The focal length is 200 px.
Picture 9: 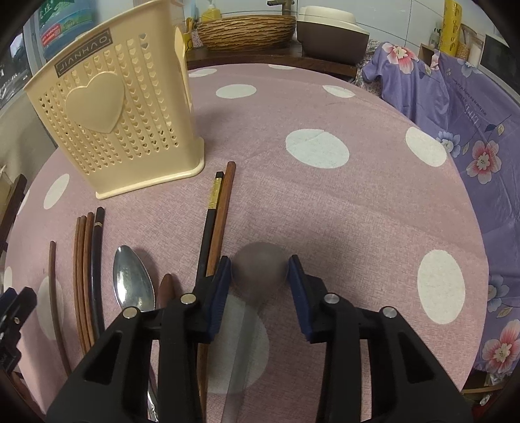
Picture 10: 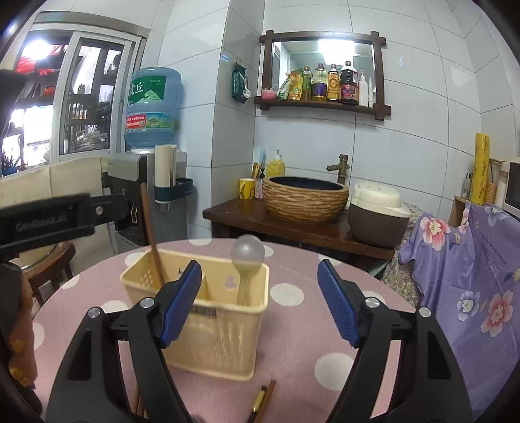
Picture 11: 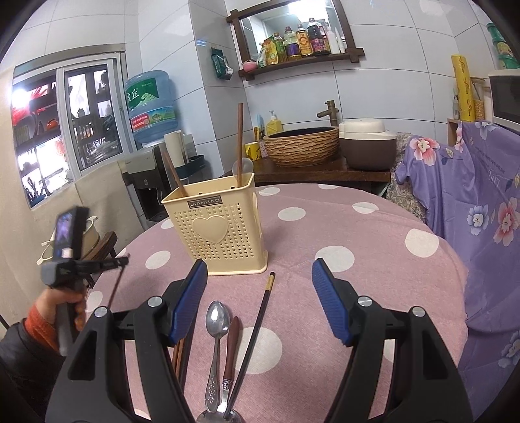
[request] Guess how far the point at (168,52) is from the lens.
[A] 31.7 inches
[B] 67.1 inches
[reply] [A]
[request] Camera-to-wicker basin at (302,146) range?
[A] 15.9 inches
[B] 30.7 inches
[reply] [B]
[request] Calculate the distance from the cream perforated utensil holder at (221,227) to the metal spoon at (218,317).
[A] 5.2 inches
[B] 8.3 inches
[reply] [A]
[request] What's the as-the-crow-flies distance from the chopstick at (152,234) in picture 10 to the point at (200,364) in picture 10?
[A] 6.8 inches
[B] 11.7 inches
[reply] [A]
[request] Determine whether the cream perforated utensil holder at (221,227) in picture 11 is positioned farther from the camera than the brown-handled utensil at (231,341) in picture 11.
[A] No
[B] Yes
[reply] [B]
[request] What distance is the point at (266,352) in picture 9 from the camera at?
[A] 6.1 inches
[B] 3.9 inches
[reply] [B]
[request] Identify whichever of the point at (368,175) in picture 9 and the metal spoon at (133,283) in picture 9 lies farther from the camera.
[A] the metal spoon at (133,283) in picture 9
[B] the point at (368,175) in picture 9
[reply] [B]
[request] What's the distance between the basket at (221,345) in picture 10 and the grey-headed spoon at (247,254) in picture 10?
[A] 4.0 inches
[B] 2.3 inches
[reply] [A]
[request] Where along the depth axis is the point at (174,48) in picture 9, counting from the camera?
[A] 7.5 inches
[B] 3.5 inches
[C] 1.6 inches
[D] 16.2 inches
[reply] [B]
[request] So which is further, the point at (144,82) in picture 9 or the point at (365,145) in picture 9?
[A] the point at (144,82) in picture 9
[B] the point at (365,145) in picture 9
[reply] [B]
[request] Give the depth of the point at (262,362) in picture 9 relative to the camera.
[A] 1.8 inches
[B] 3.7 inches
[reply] [B]
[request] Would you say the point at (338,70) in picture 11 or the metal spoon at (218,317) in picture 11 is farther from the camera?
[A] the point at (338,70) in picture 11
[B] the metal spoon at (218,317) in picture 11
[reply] [A]
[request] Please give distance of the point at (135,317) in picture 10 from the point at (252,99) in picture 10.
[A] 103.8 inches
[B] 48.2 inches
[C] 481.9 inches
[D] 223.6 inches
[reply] [B]
